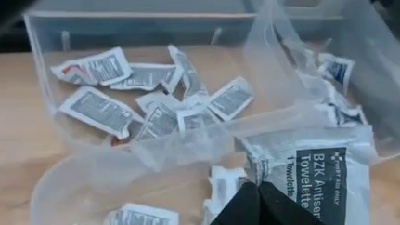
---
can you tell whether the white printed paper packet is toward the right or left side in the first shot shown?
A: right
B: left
B

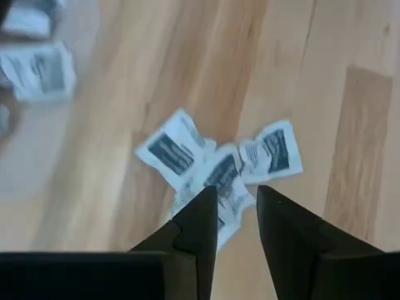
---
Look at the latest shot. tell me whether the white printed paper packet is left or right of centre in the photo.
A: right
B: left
A

